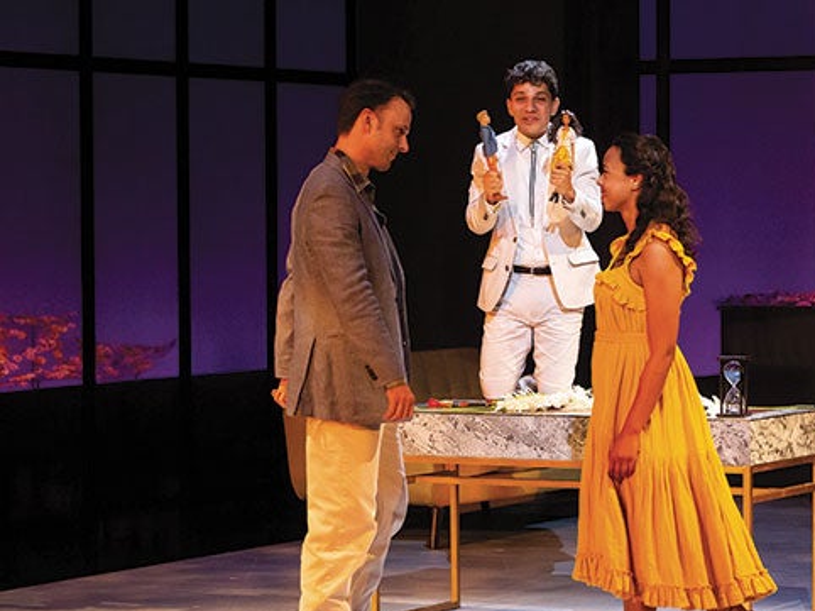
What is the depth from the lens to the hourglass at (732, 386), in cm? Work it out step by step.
Edge pixels: (733, 354), (733, 416)
Real span across the line of sight ≈ 19.7 cm
Span in the image = 416 - 354 = 62 px
Focal length ≈ 3170 px
Depth = focal length × real span / span in the image = 3170 × 19.7 / 62 = 1007.2 cm
